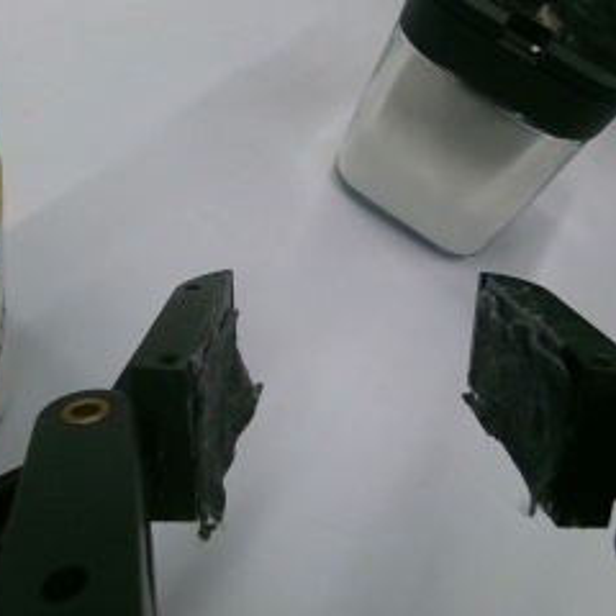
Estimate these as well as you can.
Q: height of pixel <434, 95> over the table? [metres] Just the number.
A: 0.056
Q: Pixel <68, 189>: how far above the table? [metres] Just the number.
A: 0.000
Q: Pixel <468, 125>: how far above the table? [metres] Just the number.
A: 0.054
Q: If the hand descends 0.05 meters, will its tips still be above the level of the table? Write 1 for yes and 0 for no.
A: 1
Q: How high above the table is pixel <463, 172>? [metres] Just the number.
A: 0.038
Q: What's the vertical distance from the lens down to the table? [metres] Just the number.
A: 0.154
